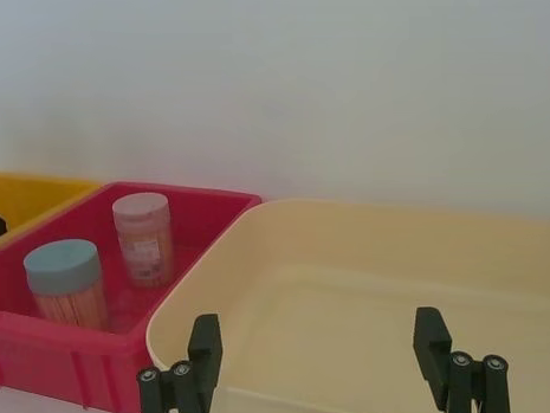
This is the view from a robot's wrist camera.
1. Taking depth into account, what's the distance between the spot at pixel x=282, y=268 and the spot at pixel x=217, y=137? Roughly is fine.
About 15 cm
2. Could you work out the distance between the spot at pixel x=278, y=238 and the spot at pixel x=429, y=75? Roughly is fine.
About 20 cm
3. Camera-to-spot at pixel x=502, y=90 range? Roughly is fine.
About 38 cm
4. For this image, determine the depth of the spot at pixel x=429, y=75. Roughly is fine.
About 40 cm
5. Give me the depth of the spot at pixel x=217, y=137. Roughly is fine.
About 49 cm
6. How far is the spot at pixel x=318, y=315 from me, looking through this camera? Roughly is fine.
About 41 cm
